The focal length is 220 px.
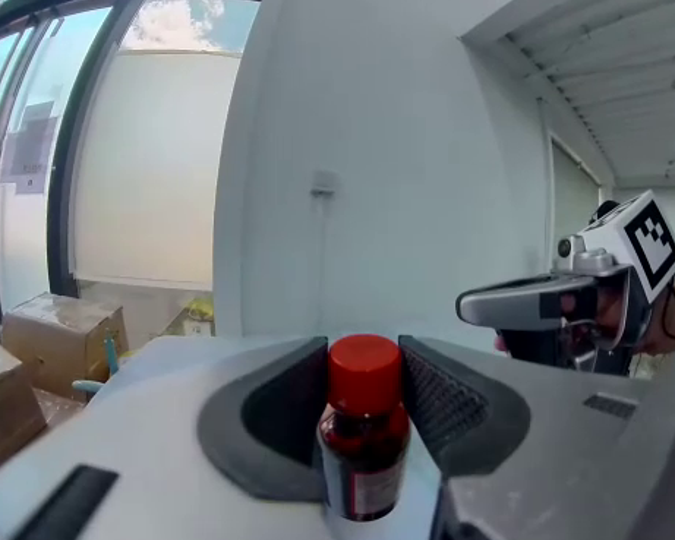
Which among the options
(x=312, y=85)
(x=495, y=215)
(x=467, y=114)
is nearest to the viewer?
(x=312, y=85)

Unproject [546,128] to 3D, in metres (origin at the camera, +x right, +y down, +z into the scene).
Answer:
(1.898, -1.215, 1.228)

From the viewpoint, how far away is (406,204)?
0.901 meters

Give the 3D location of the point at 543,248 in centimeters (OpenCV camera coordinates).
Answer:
(172.7, -11.8, 141.5)

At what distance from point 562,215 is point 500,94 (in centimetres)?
173.8

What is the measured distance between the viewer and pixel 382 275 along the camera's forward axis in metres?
0.927

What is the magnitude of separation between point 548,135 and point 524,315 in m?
2.399

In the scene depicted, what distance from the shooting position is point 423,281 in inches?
39.63

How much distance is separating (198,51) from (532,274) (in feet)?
8.879

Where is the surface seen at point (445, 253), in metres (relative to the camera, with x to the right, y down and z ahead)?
(0.539, -0.069, 1.025)

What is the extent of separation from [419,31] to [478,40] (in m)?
0.508

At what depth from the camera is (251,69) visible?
58.6cm

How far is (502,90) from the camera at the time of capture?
100.3 centimetres

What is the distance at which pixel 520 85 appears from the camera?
106.8 cm

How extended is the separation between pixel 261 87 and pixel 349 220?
0.612m

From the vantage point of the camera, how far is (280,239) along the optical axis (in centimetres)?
77.0

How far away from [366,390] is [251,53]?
1032 millimetres

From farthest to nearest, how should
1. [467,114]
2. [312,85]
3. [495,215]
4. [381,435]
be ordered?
[495,215] → [467,114] → [312,85] → [381,435]

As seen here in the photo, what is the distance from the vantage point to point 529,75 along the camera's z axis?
999 millimetres

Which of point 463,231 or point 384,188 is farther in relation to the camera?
point 463,231

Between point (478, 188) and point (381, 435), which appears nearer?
point (381, 435)

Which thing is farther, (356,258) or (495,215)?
(495,215)

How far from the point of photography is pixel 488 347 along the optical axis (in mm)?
573
